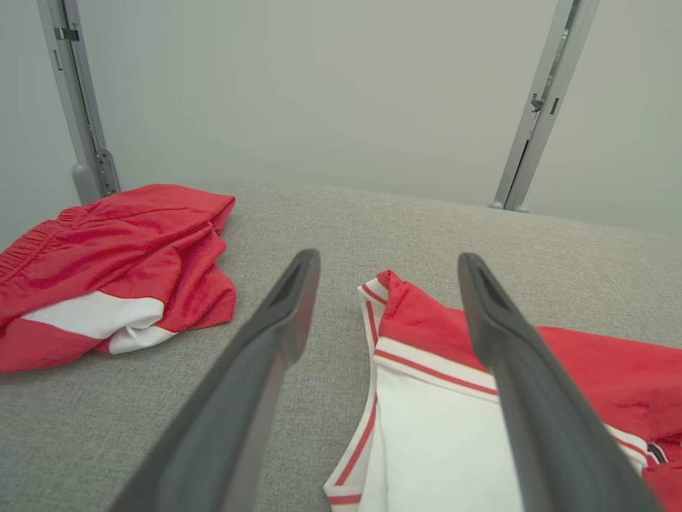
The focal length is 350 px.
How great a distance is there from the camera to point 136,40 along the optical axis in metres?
0.74

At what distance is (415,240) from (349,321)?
144 mm

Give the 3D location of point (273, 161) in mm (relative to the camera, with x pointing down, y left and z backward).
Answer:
(-233, 164, -859)

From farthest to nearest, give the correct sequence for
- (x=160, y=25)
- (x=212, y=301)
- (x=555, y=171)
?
(x=555, y=171)
(x=160, y=25)
(x=212, y=301)

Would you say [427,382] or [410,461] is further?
[427,382]

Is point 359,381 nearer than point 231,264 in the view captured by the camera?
Yes

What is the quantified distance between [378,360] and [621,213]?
3.117ft

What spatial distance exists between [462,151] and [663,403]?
27.50 inches

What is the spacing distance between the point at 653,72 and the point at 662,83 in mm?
36

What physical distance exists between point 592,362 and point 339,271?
0.21 m

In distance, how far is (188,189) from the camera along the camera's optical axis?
370mm

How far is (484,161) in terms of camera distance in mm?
802

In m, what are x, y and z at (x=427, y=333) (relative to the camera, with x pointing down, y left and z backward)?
(0.052, -0.058, -0.229)

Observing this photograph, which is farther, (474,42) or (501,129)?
(501,129)

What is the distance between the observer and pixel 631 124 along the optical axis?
70.7 cm

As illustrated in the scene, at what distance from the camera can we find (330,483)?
18.6 centimetres

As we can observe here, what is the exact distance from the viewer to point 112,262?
258 mm

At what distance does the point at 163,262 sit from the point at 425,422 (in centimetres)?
21.3

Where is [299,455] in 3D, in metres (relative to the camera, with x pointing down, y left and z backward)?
(0.111, 0.023, -0.197)

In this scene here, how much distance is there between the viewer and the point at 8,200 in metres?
0.62

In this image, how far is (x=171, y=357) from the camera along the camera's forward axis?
241mm

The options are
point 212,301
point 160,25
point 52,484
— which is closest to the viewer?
point 52,484

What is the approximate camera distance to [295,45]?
2.352 feet
